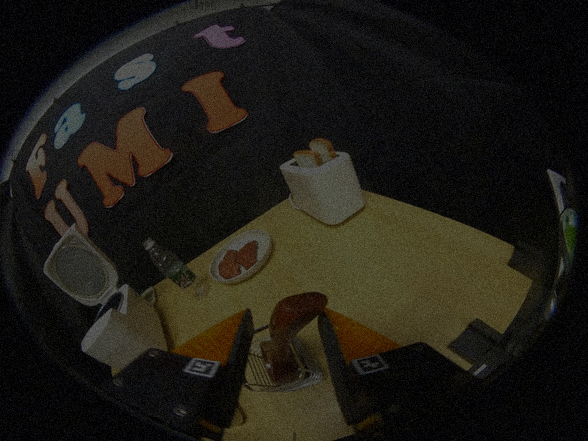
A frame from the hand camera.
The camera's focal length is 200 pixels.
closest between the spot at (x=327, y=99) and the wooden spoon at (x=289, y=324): the wooden spoon at (x=289, y=324)
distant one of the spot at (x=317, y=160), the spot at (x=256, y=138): the spot at (x=256, y=138)
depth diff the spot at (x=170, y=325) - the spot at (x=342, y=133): -40.6 cm
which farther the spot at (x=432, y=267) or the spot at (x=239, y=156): the spot at (x=239, y=156)
